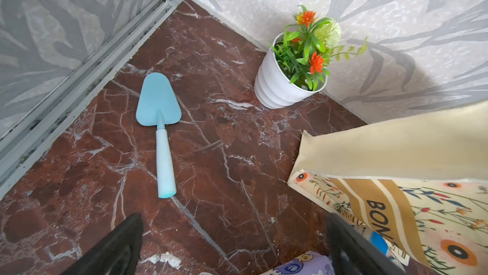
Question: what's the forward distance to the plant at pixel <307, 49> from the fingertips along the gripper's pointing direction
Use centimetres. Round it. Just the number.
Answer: 23

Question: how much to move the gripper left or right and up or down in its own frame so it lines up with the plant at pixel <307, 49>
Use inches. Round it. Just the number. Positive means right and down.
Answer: (4, -2)

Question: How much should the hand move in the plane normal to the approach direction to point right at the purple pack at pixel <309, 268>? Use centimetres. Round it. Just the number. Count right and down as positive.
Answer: (12, 23)

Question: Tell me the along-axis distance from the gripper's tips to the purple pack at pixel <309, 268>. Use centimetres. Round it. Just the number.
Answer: 9

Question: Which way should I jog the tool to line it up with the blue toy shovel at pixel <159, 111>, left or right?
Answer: left

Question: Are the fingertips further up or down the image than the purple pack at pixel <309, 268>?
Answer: up

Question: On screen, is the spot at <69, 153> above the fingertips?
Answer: yes

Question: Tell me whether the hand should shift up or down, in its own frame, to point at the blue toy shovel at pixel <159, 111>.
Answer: down

